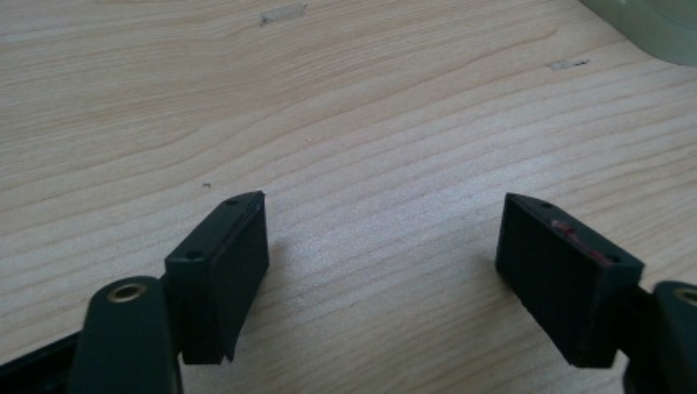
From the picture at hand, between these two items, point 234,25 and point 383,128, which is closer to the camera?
point 383,128

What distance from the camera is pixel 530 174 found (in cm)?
12.0

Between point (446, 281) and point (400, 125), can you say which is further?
point (400, 125)

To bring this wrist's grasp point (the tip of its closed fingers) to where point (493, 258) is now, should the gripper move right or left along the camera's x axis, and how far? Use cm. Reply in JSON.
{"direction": "right", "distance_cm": 3.3}

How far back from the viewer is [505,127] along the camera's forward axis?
130 mm

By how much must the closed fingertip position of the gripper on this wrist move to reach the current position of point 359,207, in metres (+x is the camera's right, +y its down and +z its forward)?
(-0.007, -0.003, 0.002)

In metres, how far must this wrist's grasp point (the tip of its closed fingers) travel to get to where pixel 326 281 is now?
0.026

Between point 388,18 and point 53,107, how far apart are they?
0.141 m

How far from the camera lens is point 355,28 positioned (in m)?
0.157

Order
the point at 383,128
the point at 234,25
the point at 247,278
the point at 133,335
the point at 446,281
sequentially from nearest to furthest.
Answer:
the point at 133,335, the point at 247,278, the point at 446,281, the point at 383,128, the point at 234,25

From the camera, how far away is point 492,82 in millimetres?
141

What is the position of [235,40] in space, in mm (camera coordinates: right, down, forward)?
(-48, -68, 153)

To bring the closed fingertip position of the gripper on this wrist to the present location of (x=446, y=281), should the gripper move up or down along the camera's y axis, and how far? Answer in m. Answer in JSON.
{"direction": "down", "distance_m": 0.018}

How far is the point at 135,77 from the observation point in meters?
0.142

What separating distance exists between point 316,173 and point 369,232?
2.8 centimetres

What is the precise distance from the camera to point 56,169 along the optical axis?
12.1 centimetres

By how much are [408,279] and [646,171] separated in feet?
0.303

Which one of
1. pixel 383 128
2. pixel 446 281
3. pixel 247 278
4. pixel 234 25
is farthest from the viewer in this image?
pixel 234 25

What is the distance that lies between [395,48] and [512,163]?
69 mm

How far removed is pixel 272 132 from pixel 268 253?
0.155 feet

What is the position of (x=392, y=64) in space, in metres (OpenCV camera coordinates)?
(0.019, -0.054, 0.146)

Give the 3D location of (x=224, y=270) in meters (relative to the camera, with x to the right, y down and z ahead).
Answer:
(-0.023, 0.014, 0.067)

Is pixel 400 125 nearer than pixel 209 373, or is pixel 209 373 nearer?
pixel 209 373

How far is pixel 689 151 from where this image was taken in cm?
12.4

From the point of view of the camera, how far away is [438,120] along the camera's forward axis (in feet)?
0.431

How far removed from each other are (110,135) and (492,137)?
0.138 metres

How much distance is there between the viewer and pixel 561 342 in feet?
0.232
